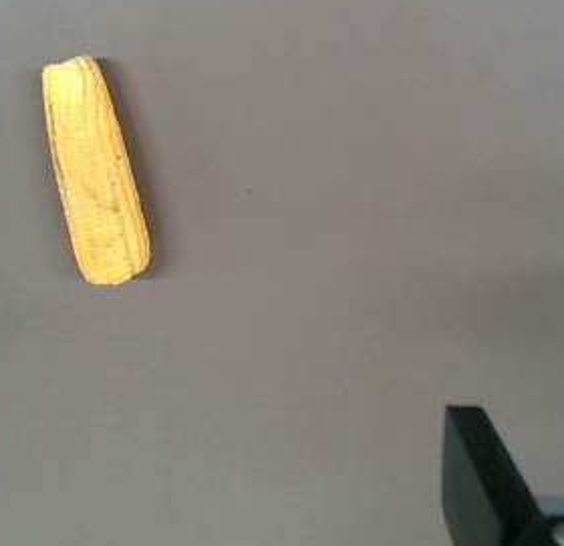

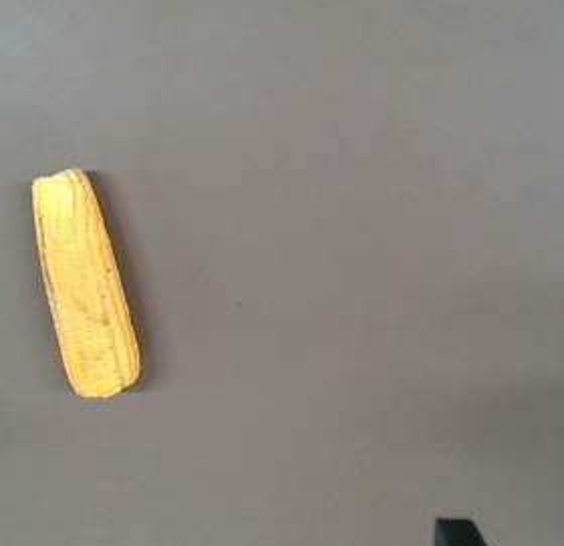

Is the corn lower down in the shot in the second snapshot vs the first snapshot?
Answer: Yes.
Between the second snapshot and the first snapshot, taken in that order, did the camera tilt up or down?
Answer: Down.
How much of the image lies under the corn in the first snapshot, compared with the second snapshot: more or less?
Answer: More.
